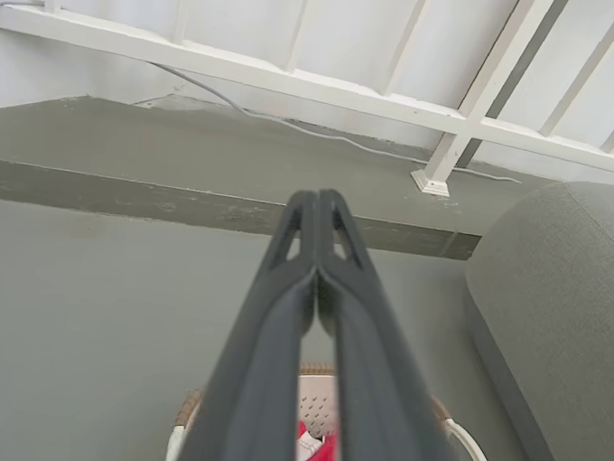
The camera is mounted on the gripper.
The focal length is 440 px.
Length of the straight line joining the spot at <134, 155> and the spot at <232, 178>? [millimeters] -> 165mm
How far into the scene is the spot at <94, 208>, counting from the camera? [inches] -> 27.0in
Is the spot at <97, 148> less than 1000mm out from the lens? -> yes
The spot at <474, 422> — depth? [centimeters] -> 63.6cm
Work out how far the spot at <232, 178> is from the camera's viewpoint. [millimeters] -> 759mm
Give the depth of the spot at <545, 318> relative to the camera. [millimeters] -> 550mm
